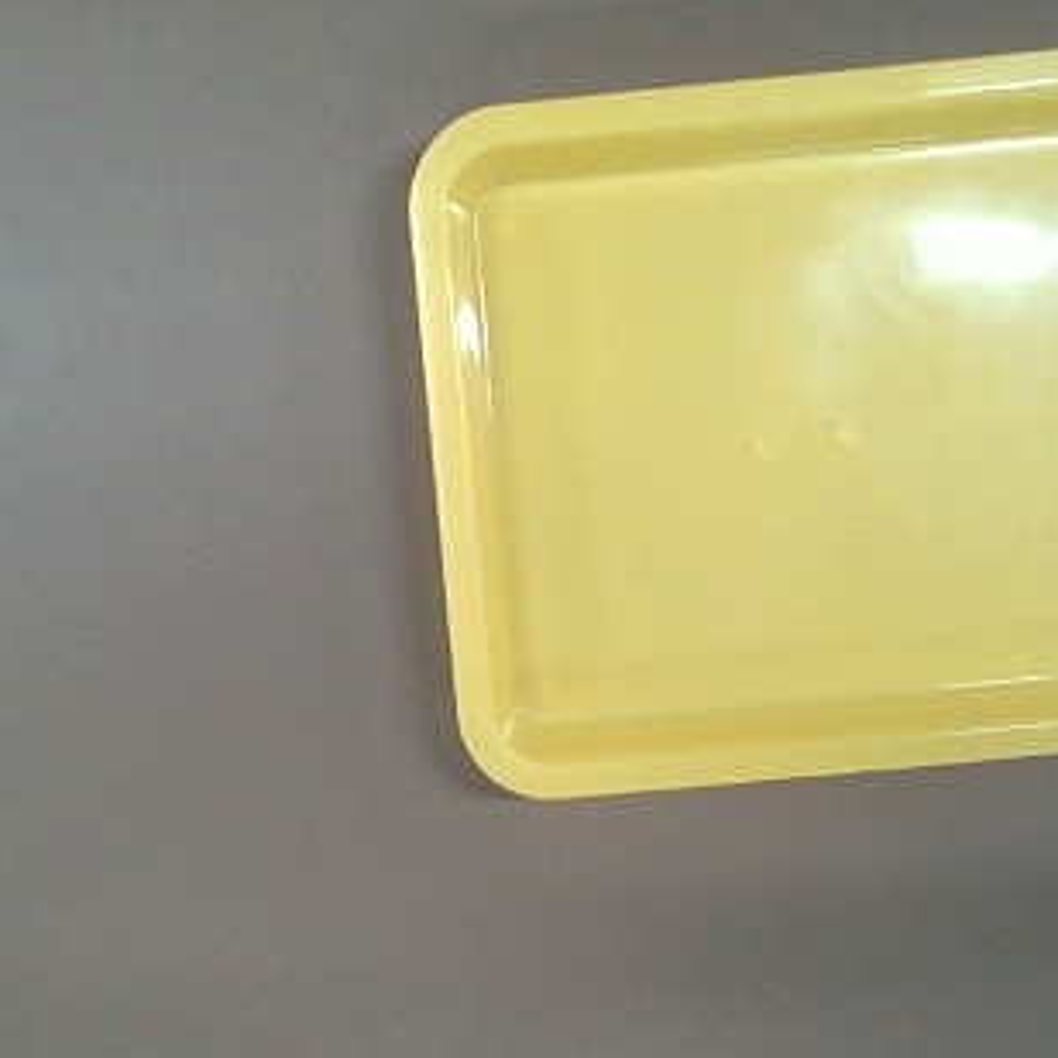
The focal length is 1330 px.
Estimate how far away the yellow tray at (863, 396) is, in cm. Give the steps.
True size ~ 26.6 cm
Edges: (849, 73), (914, 764)
Size in the image = sqrt((914 - 849)**2 + (764 - 73)**2) = 694 px
Depth = focal length * true size / size in the image = 1330 * 26.6 / 694 = 51.0 cm
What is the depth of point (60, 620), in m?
0.55
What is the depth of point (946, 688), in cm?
54.9
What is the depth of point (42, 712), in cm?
55.7
